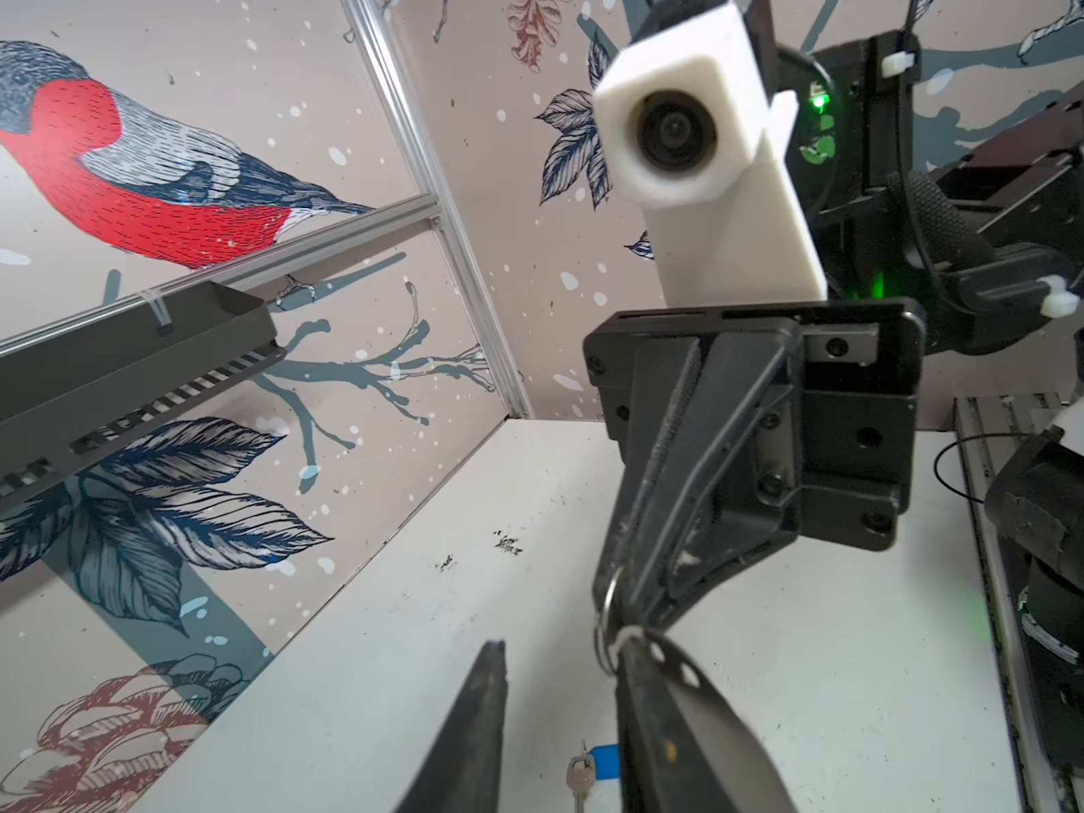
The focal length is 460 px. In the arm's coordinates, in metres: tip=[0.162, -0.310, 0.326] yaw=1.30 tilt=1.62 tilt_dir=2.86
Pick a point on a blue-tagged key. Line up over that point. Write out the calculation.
Blue-tagged key: pixel (581, 774)
Spot straight below the gripper: below the picture
Error right in the picture: about -0.079 m
Error up in the picture: about 0.154 m
Picture right, in the arm's axes = (cos(yaw), sin(yaw)) = (cos(1.30), sin(1.30)) = (0.267, 0.964)
Picture up, in the arm's axes = (-sin(yaw), cos(yaw)) = (-0.964, 0.267)
Move = error right * picture right + error up * picture up = -0.079 * (0.267, 0.964) + 0.154 * (-0.964, 0.267) = (-0.170, -0.035) m
Target = tip + move = (0.162, -0.310) + (-0.170, -0.035) = (-0.008, -0.345) m
Length of the move = sqrt((-0.170)^2 + (-0.035)^2) = 0.174 m
Lined up to begin with (within 0.02 m)? 0.174 >= 0.02, so no
